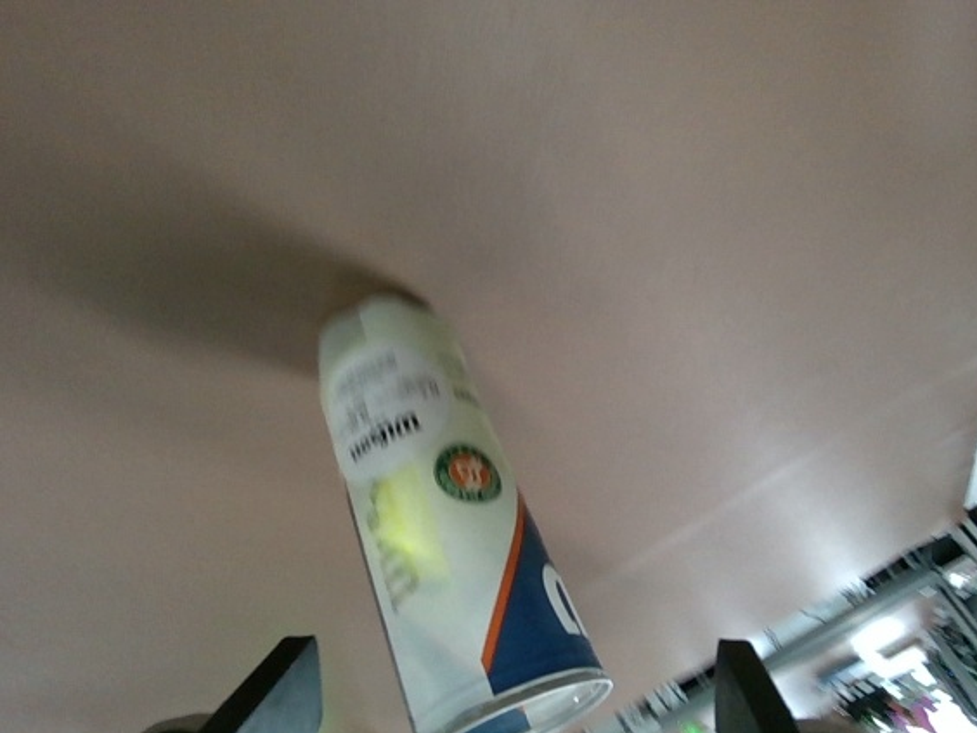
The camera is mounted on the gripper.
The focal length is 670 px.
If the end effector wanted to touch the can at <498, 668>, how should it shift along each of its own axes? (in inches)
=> 0.4 inches to the left, then 1.1 inches down, then 2.6 inches forward
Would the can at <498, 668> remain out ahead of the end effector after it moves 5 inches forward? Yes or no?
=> No
